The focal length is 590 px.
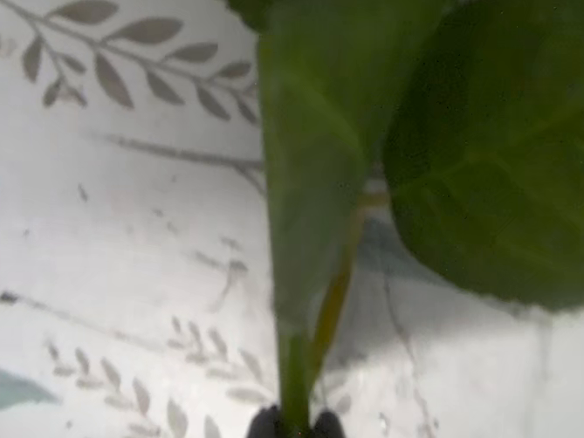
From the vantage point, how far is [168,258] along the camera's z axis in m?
0.105

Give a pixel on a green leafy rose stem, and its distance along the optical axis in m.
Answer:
(295, 372), 0.092 m

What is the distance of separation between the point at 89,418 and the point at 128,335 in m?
0.021

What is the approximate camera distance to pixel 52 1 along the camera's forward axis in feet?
0.288

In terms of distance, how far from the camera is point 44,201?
4.08 inches

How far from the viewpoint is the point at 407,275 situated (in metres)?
0.100

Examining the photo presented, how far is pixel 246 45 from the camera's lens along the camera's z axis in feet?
0.284

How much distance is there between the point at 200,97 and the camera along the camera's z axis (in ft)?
0.299

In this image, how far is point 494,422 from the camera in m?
0.110

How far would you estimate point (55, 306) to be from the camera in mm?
113

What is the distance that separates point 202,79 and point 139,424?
0.220 ft

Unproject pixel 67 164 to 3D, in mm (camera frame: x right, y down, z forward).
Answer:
(-38, -9, 100)

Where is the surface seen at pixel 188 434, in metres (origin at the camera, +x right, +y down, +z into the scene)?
(-0.020, 0.037, 0.121)
